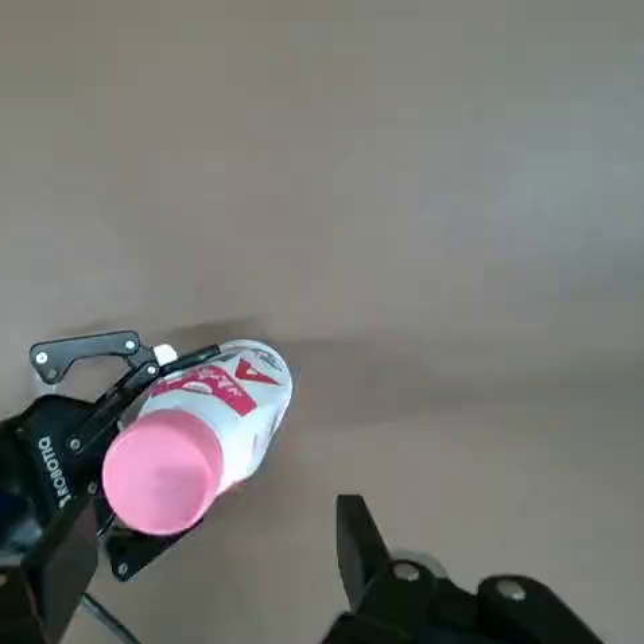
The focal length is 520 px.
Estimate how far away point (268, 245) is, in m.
0.360
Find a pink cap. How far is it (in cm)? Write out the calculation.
Position in the image: (163, 464)
Edge pixels: (119, 517), (209, 427)
Apparent size = sqrt((209 - 119)**2 + (517 - 427)**2) = 127 px
Physical size ~ 4.0 cm
Distance = focal length * physical size / apparent size = 520 * 4.0 / 127 = 16.4 cm
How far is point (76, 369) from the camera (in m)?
0.386
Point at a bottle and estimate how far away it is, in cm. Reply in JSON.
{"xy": [200, 437], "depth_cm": 17.0}
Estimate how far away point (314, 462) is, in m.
0.365
